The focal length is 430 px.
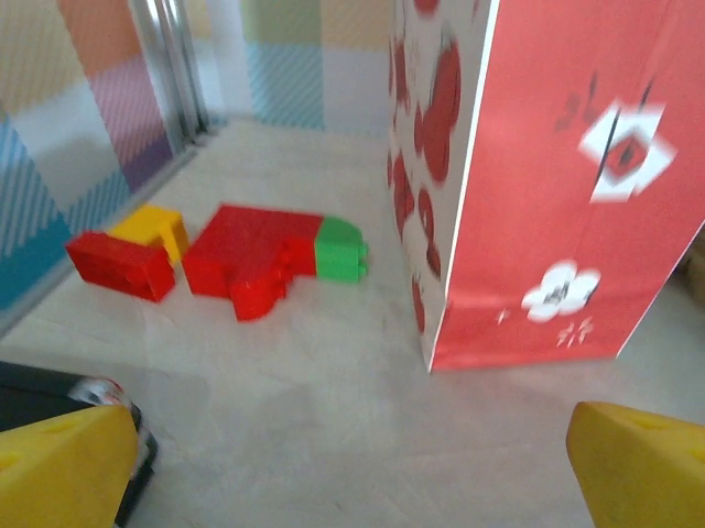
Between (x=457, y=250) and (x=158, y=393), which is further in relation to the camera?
(x=158, y=393)

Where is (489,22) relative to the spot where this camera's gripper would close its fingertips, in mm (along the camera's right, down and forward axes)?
(43, -109, 37)

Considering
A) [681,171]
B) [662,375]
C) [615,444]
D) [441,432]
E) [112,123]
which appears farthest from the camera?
[112,123]

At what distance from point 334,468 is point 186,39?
468 mm

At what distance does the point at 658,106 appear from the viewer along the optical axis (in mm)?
149

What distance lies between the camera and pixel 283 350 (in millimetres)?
252

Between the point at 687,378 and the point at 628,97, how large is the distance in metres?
0.176

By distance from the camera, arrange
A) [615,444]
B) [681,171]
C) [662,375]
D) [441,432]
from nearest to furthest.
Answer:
[615,444]
[681,171]
[441,432]
[662,375]

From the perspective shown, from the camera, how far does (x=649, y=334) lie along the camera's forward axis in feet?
0.851

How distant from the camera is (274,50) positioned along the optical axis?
0.461 meters

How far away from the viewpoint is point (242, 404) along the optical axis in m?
0.226

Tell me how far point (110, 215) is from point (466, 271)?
392 mm

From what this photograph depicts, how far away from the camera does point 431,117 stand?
0.649 feet

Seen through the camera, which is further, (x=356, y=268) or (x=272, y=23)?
(x=272, y=23)

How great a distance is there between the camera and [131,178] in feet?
1.535

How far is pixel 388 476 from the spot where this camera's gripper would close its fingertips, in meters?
0.124

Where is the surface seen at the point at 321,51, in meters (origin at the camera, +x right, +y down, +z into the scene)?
(-0.026, -0.225, 0.451)

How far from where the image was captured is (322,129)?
0.505 meters

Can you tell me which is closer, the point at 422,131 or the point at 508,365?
the point at 422,131

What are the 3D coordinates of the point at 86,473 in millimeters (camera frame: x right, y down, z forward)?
(-47, 38, 78)

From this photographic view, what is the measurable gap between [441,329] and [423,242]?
0.048 metres

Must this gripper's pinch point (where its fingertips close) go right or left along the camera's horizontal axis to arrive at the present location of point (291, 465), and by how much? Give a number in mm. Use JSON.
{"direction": "left", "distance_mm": 27}

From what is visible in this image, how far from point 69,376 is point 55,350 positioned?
0.370ft

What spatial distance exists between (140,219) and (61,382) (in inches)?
6.35

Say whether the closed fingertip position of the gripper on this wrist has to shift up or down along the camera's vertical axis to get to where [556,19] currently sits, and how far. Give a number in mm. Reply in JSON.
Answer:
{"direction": "up", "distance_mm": 110}

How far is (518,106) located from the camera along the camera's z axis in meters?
0.146

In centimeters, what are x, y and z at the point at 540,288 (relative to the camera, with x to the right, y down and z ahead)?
(9.1, 1.1, 20.1)
